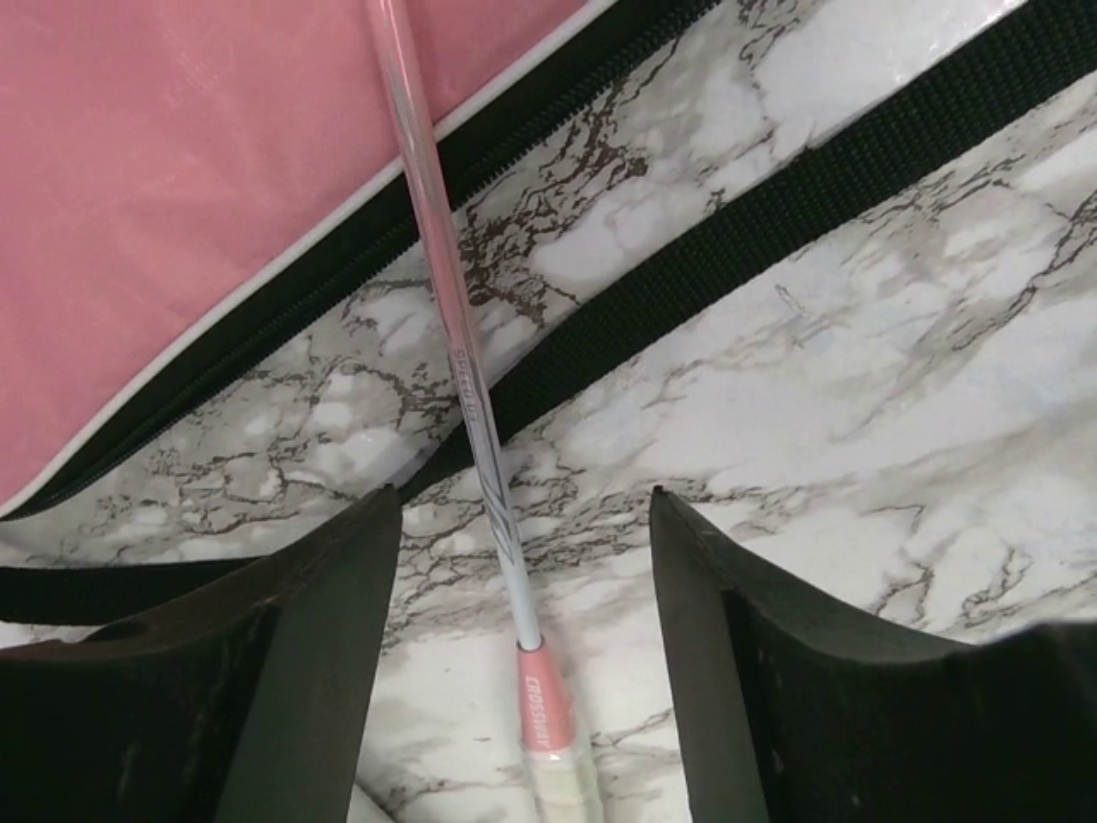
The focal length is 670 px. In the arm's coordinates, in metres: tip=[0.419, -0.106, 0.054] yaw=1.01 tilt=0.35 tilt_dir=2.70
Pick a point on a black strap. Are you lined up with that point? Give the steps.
Black strap: pixel (1037, 50)
Where the gripper would land: (534, 424)
Gap right in the picture: about 0.098 m
Gap up in the picture: about 0.087 m
Picture right, in the arm's axes = (cos(yaw), sin(yaw)) = (cos(1.01), sin(1.01)) = (0.532, 0.847)
Picture up, in the arm's axes = (-sin(yaw), cos(yaw)) = (-0.847, 0.532)
Move = gap right * picture right + gap up * picture up = 0.098 * (0.532, 0.847) + 0.087 * (-0.847, 0.532) = (-0.022, 0.129) m
Target = tip + move = (0.419, -0.106) + (-0.022, 0.129) = (0.397, 0.023) m
Length of the move = sqrt((-0.022)^2 + 0.129^2) = 0.131 m
Lined up (within 0.02 m)? 0.131 >= 0.02, so no
